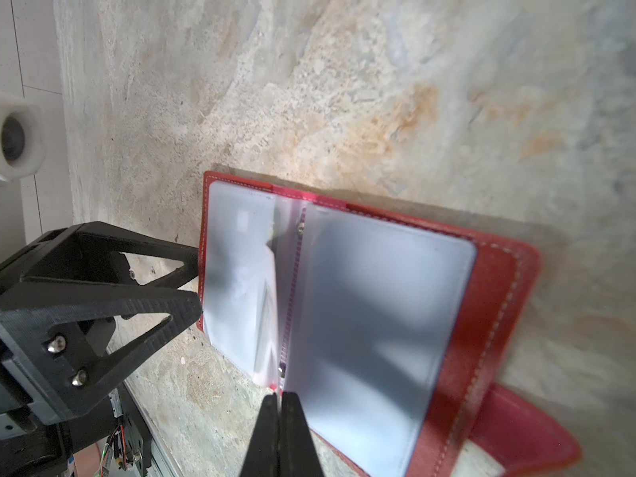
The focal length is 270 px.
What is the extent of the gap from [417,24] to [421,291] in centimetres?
8.0

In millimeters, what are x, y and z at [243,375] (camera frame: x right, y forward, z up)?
(-50, 166, -85)

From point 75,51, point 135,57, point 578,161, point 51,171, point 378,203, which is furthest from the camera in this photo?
point 51,171

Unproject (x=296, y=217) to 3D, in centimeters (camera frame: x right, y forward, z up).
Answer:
(-1.1, 12.4, 0.8)

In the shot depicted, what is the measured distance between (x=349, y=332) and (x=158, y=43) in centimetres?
23.3

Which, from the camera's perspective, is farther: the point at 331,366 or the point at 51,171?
the point at 51,171

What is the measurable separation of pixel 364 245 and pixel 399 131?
3.9 cm

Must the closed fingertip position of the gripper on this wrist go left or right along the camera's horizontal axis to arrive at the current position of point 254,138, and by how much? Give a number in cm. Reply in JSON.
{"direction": "left", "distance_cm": 2.0}

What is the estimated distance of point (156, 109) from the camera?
20.6 centimetres

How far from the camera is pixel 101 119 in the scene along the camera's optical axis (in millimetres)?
289

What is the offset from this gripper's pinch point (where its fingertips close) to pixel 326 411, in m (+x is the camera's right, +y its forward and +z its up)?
(0.018, 0.030, -0.018)

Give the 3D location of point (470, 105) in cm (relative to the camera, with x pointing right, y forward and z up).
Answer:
(4.3, 8.8, 3.6)

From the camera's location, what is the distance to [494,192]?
0.282ft

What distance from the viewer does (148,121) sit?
8.55 inches

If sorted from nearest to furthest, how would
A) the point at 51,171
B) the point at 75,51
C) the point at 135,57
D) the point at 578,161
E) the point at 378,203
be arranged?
the point at 578,161 → the point at 378,203 → the point at 135,57 → the point at 75,51 → the point at 51,171

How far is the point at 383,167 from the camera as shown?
0.340 feet

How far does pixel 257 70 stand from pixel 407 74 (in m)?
0.077

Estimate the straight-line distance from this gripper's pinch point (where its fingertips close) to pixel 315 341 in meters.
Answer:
0.036

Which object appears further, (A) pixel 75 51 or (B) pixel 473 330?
(A) pixel 75 51

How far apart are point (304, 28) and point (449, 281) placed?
111mm

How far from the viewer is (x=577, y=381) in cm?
7.8

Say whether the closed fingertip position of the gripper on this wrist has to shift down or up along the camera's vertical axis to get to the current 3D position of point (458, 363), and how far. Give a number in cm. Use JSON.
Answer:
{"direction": "up", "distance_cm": 1.9}

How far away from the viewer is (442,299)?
0.297 ft

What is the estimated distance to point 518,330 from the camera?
0.277ft

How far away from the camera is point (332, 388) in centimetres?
11.7

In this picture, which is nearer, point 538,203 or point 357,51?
point 538,203

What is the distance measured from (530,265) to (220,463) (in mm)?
242
